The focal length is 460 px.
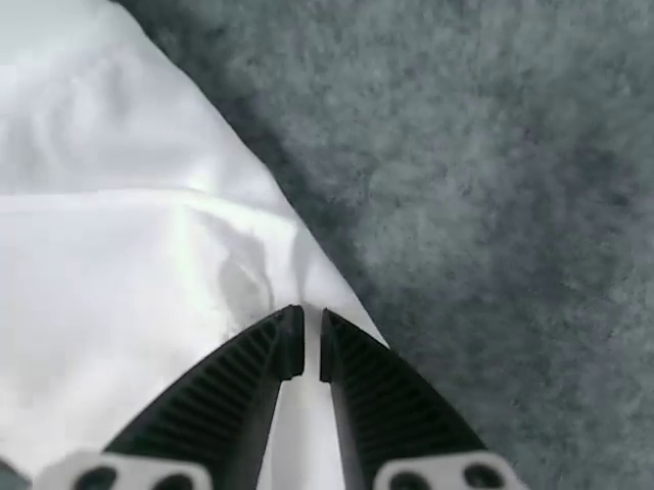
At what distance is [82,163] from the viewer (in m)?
0.131

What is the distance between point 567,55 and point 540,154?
30 millimetres

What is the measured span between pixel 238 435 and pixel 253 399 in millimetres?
11

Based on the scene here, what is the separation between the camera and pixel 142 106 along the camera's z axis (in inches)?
5.12

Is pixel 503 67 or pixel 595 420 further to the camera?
pixel 595 420

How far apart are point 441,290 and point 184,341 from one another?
3.37 inches

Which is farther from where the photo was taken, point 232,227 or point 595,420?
point 595,420

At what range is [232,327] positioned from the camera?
0.470ft

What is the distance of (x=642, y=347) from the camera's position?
0.557 ft

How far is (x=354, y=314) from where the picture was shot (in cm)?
14.6

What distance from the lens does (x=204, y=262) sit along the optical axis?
13.9 centimetres

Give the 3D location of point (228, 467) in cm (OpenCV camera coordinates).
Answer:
(-1.6, 3.8, 7.9)

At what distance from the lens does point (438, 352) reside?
0.537 ft

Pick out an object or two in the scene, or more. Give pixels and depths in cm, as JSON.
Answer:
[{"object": "white shirt", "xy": [112, 265], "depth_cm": 13.8}]

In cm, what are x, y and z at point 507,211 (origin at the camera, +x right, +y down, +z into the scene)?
(6.0, -1.0, 15.2)

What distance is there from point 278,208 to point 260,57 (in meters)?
0.045

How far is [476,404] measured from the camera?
0.171 metres
